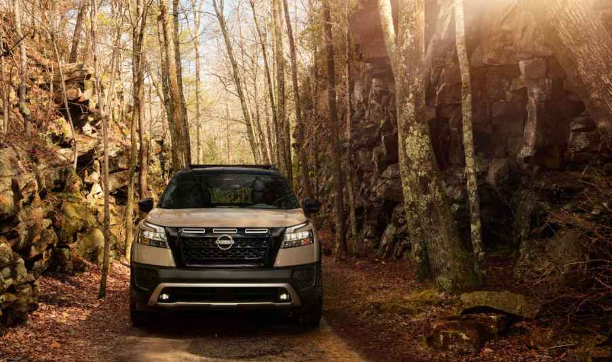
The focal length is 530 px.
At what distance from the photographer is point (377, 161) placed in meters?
16.4

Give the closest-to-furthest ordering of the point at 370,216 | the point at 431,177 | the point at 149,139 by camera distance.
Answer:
the point at 431,177, the point at 370,216, the point at 149,139

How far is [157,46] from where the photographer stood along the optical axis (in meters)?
36.5

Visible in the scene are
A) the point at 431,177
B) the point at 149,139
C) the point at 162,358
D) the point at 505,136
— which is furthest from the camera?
the point at 149,139

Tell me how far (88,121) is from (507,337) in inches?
561

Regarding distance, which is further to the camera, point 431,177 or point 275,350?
point 431,177

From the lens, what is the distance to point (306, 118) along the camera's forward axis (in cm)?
2706

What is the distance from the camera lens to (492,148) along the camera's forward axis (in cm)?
1298

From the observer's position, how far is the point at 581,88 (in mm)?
7383

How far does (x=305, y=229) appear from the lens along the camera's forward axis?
658cm

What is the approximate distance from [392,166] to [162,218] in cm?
1023

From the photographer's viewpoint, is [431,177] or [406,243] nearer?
[431,177]

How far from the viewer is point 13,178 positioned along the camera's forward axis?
7.38 m

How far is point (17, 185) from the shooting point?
24.6 feet

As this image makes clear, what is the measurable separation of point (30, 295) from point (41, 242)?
7.77 feet

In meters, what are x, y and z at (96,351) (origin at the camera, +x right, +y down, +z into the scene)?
(-2.31, 1.88, 5.83)

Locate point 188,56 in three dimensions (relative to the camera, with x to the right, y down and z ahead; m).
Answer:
(-8.66, -9.23, 39.16)

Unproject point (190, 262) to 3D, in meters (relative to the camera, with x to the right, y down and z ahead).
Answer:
(-1.33, 0.94, 6.09)

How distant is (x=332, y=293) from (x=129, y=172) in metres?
5.77

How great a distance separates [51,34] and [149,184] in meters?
12.3

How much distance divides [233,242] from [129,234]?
8.20 meters

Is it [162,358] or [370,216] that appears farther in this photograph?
[370,216]

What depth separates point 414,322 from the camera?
735 centimetres
